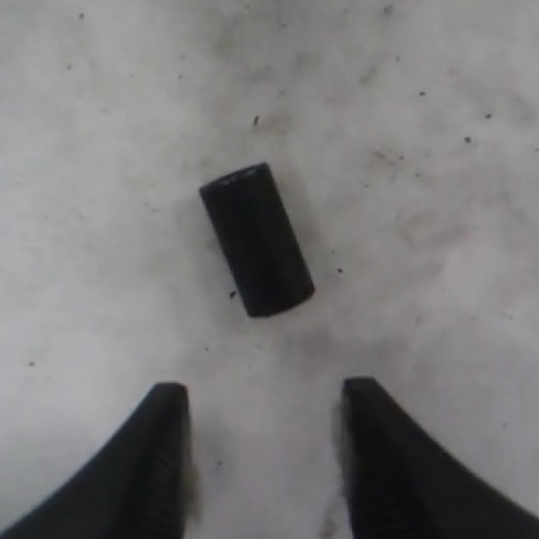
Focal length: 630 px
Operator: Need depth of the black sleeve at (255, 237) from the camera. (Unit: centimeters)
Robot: Approximately 15 centimeters
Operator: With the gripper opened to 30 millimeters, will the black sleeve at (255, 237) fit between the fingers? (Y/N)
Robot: Y
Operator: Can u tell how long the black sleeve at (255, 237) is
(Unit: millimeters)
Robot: Approximately 35 millimeters
